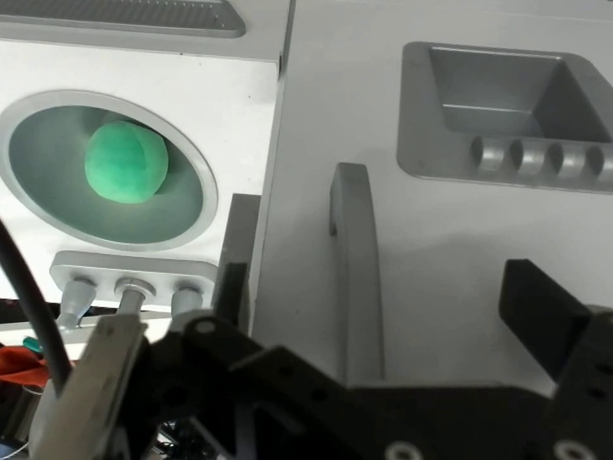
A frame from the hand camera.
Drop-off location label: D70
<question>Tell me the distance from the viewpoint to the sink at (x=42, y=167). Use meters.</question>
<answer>0.355</answer>
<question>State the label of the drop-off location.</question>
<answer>The drop-off location is labelled D70.</answer>
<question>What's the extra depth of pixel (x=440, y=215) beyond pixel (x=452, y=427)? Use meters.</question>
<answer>0.114</answer>
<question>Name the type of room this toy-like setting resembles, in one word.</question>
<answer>Kitchen</answer>
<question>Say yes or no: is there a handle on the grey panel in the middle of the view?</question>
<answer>Yes, there is.</answer>
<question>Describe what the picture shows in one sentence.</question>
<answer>A black gripper is in front of a grey and white toy kitchen, with a round green object in an oval basin on the left and a grey handle in the middle.</answer>
